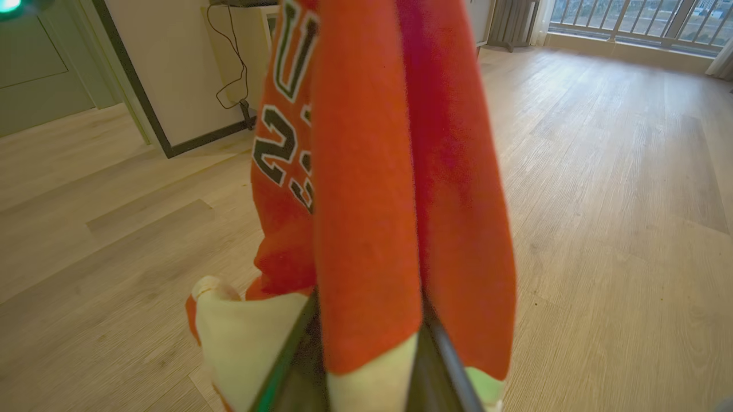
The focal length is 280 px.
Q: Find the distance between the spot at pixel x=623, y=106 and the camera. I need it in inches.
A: 64.6 in
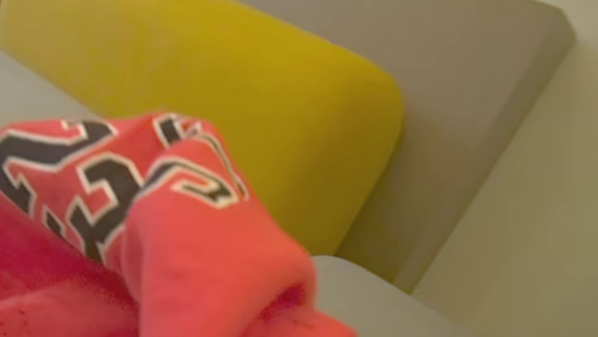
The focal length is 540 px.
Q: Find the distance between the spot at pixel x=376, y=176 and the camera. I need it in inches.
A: 43.6 in
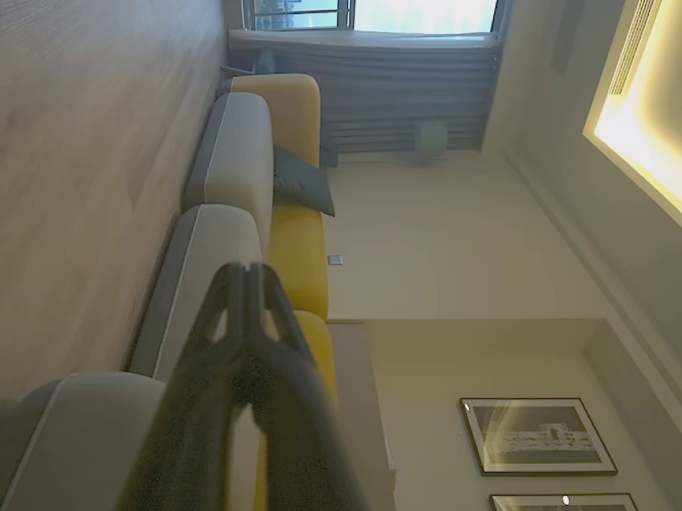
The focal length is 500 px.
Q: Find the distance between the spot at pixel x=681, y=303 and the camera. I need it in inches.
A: 115.7 in
